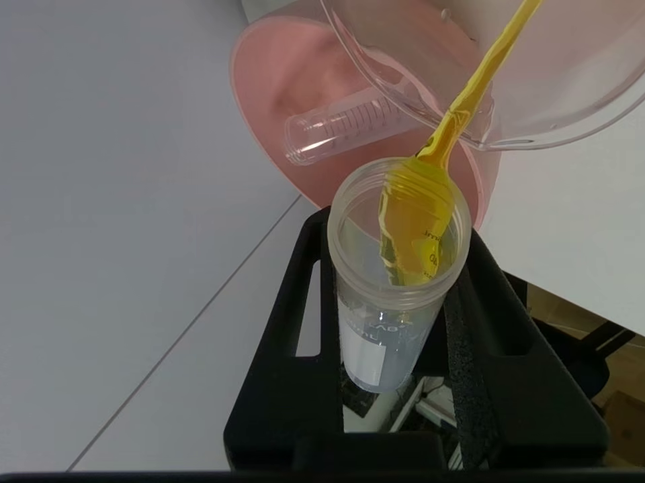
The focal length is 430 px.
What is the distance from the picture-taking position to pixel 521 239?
30.7 cm

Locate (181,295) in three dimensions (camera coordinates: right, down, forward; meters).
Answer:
(-0.118, 0.046, 0.375)

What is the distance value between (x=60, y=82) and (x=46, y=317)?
0.482 ft

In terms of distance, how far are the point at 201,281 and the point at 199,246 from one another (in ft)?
0.12

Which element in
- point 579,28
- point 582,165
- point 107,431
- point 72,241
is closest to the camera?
point 579,28

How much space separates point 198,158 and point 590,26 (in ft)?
0.85

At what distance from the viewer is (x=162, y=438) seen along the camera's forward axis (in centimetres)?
42.9

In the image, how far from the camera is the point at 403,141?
27.7 cm

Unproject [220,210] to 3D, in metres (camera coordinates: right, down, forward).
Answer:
(-0.085, -0.026, 0.371)

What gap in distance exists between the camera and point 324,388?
7.3 cm

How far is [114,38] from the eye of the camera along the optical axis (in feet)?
0.80

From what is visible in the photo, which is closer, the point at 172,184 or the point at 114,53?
the point at 114,53

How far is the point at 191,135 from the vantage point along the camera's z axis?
1.030ft

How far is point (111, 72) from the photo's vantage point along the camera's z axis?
0.824 feet

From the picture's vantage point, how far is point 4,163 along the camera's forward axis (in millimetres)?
229

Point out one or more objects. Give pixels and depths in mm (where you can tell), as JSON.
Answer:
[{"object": "beaker", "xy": [564, 100]}, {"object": "pink bowl", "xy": [275, 80], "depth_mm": 251}, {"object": "thin yellow stream", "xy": [483, 80]}, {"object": "empty clear tube", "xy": [342, 127]}]

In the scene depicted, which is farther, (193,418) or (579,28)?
(193,418)

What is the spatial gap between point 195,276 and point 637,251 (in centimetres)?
32.6
